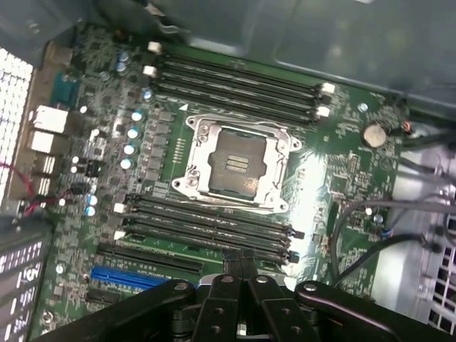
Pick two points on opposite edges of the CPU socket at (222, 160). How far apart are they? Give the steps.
True size ≈ 8.4 cm
Edges: (189, 153), (284, 174)
Size in the image = √((284 - 189)² + (174 - 153)²) = 97 px
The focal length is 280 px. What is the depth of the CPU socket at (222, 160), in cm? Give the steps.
Depth = focal length × true size / size in the image = 280 × 8.4 / 97 = 24.2 cm
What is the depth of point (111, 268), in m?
0.24
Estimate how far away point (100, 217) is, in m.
0.24
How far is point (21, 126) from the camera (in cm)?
20.5
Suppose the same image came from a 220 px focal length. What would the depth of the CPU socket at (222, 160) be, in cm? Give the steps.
Depth = focal length × true size / size in the image = 220 × 8.4 / 97 = 19.1 cm
